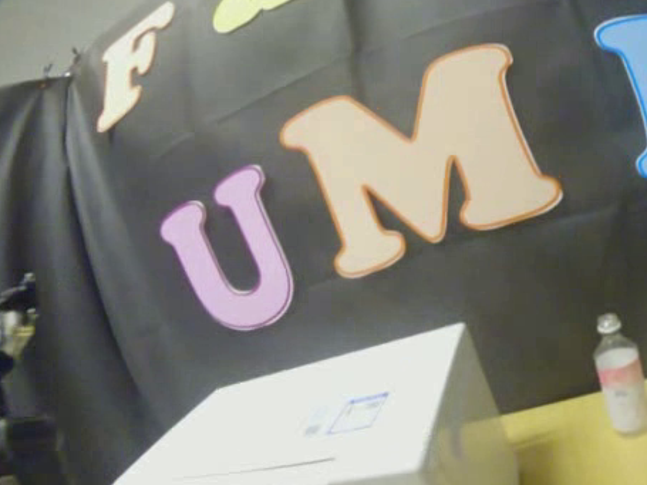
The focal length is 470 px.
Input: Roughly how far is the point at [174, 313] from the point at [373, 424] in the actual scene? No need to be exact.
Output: 72 centimeters.
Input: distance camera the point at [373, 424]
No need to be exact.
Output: 34 centimeters.
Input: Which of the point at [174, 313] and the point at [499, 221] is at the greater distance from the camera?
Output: The point at [174, 313].
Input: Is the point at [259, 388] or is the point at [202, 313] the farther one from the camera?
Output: The point at [202, 313].
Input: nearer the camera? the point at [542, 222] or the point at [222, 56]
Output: The point at [542, 222].
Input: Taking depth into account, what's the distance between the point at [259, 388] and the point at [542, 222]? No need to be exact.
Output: 47 centimeters.
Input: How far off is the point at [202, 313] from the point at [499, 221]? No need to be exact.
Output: 62 centimeters.
